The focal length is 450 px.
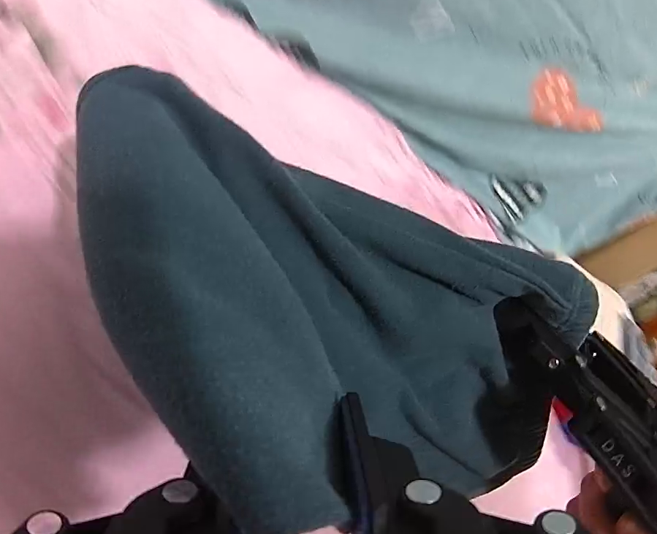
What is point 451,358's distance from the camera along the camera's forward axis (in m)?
0.19

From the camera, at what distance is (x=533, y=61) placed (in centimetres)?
54.6

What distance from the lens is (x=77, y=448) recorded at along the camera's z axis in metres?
0.19

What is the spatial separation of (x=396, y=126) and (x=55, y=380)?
541 millimetres

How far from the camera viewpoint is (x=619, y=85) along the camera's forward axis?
584 mm

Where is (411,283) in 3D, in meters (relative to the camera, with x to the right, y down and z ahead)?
(0.035, 0.006, 0.186)

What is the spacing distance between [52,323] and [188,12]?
0.34 metres

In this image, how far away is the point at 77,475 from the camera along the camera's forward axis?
18.6 cm

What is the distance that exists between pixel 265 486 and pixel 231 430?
14 mm

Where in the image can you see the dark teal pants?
(211, 282)

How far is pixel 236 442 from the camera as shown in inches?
3.42

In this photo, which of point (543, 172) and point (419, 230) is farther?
point (543, 172)

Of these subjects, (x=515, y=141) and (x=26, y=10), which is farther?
(x=515, y=141)

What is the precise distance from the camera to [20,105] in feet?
0.81

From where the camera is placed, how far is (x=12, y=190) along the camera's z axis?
0.736 feet

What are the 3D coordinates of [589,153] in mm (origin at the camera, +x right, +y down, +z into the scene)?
(486, -216, 719)

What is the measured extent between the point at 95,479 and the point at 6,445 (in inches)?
2.01

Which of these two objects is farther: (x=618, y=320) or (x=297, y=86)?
(x=618, y=320)
